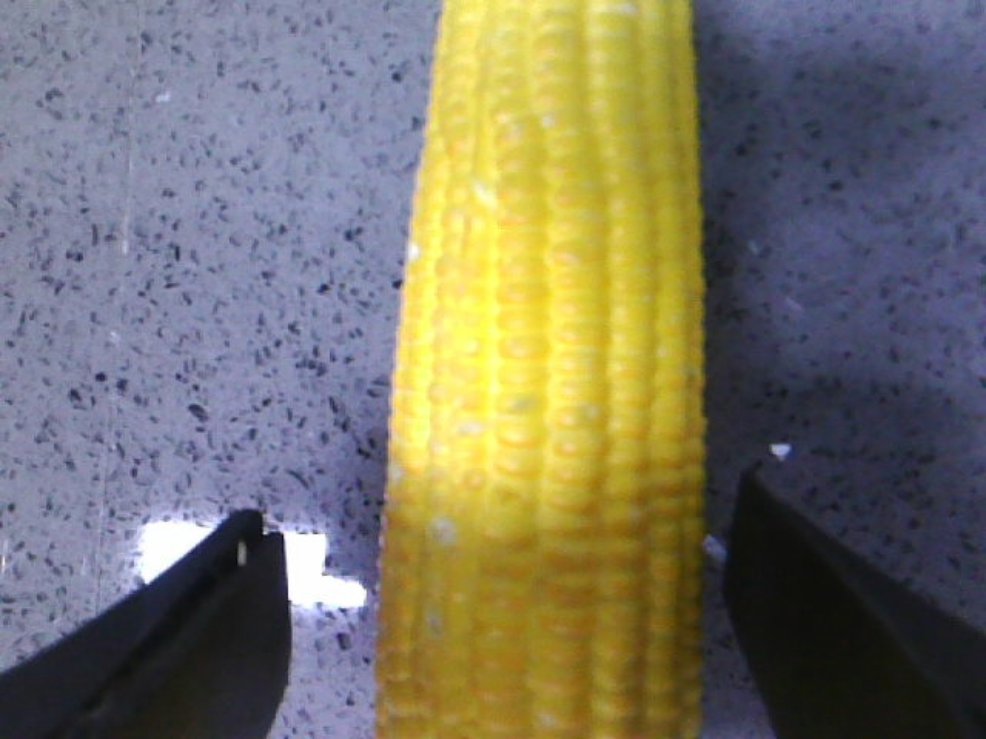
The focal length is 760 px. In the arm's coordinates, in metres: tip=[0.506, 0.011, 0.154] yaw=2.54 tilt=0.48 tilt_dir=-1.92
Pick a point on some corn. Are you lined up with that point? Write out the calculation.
Corn: at (547, 385)
Going straight down, the gripper lands at: (507, 559)
Gap right in the picture ~ 0.008 m
Gap up in the picture ~ 0.025 m
Picture right, in the arm's axes = (cos(yaw), sin(yaw)) = (cos(2.54), sin(2.54)) = (-0.824, 0.566)
Picture up, in the arm's axes = (-sin(yaw), cos(yaw)) = (-0.566, -0.824)
Move = gap right * picture right + gap up * picture up = 0.008 * (-0.824, 0.566) + 0.025 * (-0.566, -0.824) = (-0.021, -0.016) m
Goal = tip + move = (0.506, 0.011) + (-0.021, -0.016) = (0.485, -0.005) m
Distance to move = sqrt((-0.021)**2 + (-0.016)**2) = 0.026 m
Lined up (within 0.02 m)? 0.026 >= 0.02, so no
